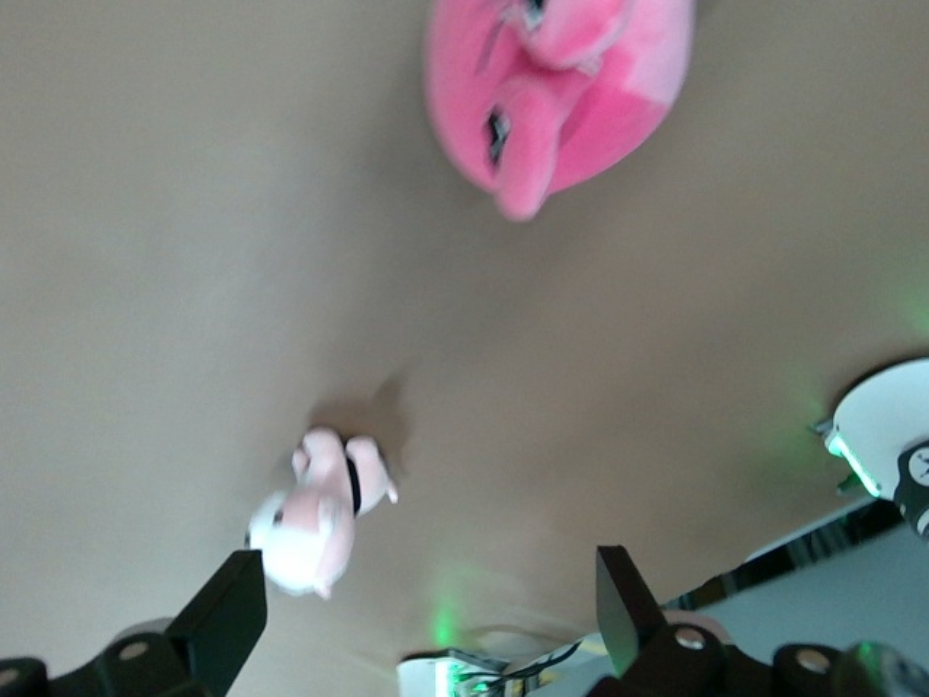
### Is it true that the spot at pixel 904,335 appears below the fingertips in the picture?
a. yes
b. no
b

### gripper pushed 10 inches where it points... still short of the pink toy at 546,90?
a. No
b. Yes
a

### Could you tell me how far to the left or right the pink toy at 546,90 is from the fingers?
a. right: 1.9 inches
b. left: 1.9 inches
a

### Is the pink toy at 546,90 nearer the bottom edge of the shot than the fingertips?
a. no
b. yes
a

